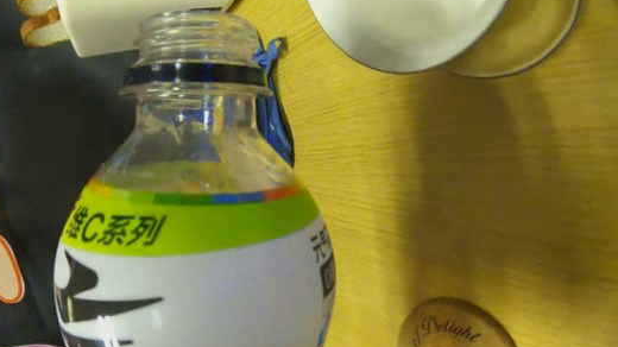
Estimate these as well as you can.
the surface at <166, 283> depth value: 2.5 in.
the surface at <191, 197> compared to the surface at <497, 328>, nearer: The surface at <191, 197>.
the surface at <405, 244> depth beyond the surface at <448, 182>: 1.5 in.
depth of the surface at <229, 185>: 3.1 in.
